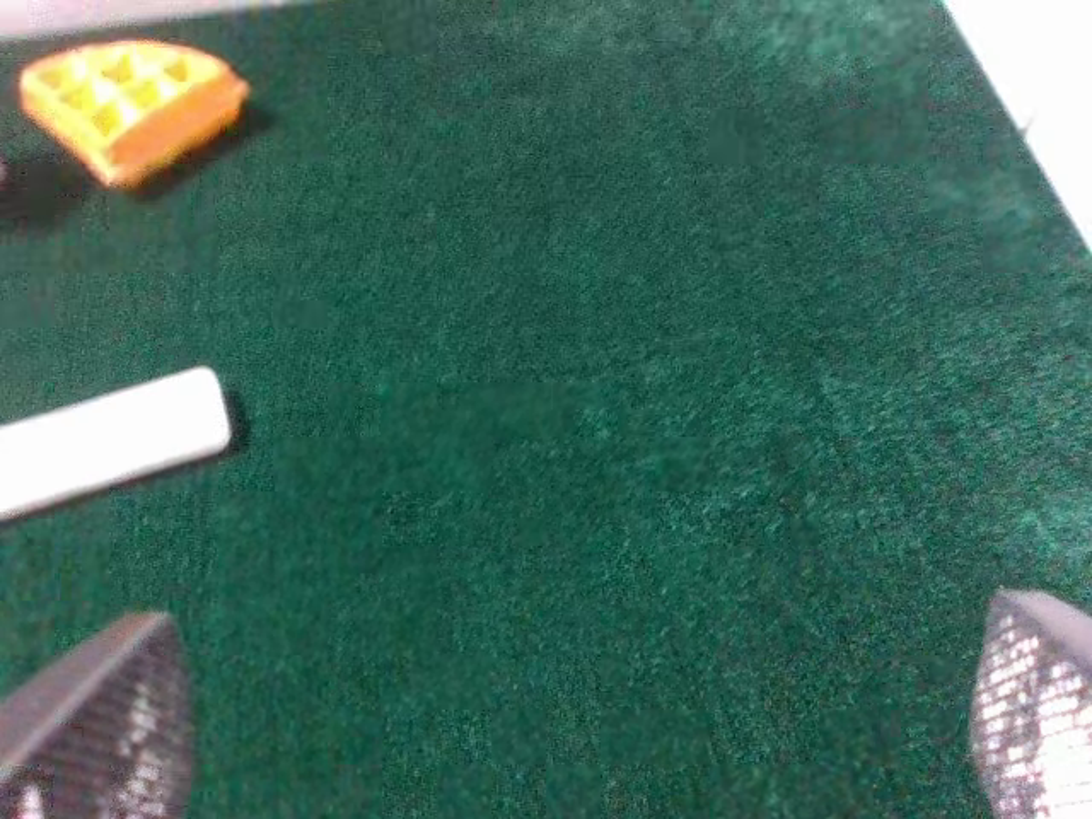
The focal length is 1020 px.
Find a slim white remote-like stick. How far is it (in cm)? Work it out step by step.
Pixel: (104, 442)
Edge pixels: (94, 399), (120, 484)
Size in pixels = √((120 − 94)² + (484 − 399)²) = 89 px
Actual size ≈ 4.1 cm
Depth = focal length × actual size / size in pixels = 1020 × 4.1 / 89 = 47.0 cm
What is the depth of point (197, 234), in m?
0.52
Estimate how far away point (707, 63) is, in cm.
57.3
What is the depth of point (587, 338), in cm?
47.6
